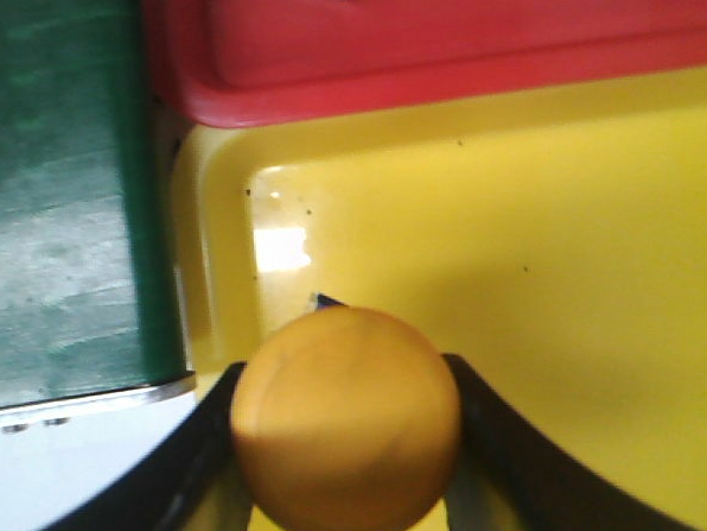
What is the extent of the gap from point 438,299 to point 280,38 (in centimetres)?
13.2

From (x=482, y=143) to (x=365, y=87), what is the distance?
0.204ft

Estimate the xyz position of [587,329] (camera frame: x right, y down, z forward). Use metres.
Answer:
(0.101, 0.028, 0.257)

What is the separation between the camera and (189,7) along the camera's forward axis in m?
0.23

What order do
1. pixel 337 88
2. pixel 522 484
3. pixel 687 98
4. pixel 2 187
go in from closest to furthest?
pixel 522 484, pixel 2 187, pixel 337 88, pixel 687 98

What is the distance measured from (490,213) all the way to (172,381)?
0.486ft

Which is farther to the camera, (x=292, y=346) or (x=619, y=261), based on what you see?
(x=619, y=261)

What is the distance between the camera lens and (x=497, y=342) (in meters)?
0.26

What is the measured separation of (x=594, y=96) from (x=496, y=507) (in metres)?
0.20

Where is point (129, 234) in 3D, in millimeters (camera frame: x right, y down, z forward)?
(-71, -10, 186)

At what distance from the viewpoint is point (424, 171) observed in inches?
10.01

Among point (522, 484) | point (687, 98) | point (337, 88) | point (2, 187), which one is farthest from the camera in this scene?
point (687, 98)

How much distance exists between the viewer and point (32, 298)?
185mm

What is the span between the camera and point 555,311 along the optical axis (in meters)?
0.26

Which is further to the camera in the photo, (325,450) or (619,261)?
(619,261)

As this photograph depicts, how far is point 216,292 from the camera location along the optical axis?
0.22m

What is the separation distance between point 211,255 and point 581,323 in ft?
0.52

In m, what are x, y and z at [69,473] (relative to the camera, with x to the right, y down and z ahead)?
(-0.124, 0.091, 0.258)

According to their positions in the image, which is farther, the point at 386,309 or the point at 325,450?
the point at 386,309

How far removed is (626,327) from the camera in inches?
10.15

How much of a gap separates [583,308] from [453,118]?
100mm

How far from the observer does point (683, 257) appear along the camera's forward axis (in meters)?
0.26

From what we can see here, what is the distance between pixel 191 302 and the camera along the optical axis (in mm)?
221
